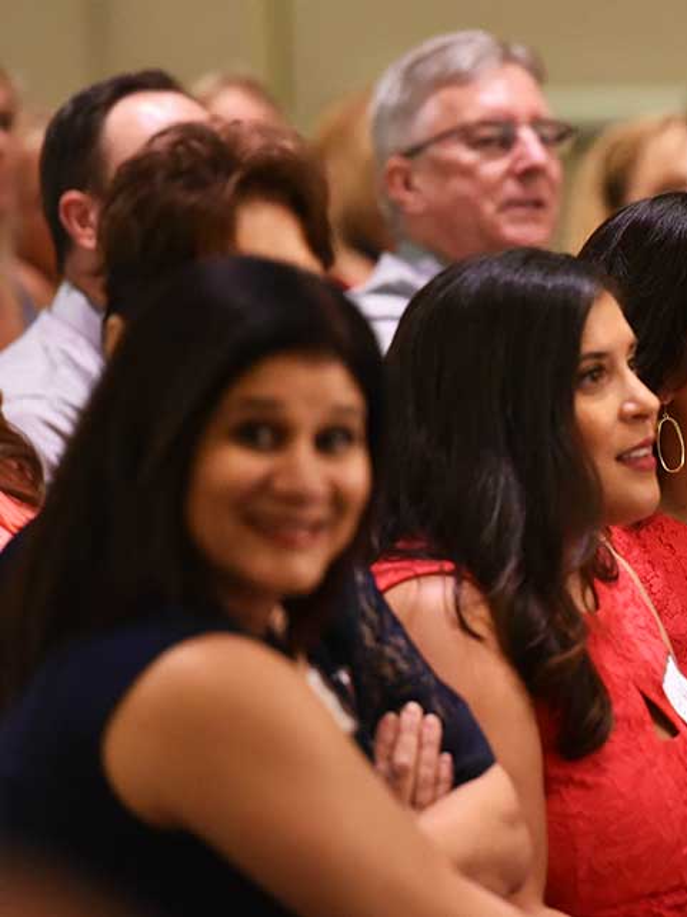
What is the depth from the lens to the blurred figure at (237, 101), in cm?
986.7
